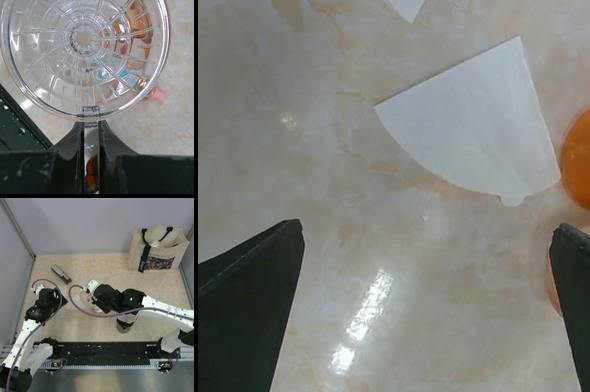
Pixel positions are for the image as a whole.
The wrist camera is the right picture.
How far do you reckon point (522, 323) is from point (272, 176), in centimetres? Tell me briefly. approx 22.7 centimeters
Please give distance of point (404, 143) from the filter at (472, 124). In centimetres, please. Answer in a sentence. It comes to 5.2 centimeters.
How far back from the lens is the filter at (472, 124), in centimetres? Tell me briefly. Close to 29.9 centimeters.
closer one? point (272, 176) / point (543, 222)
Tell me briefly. Point (272, 176), I think.
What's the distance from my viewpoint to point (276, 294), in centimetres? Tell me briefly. Depth: 12.9 centimeters.
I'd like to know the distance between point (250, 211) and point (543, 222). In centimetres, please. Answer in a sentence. It comes to 21.6 centimeters.
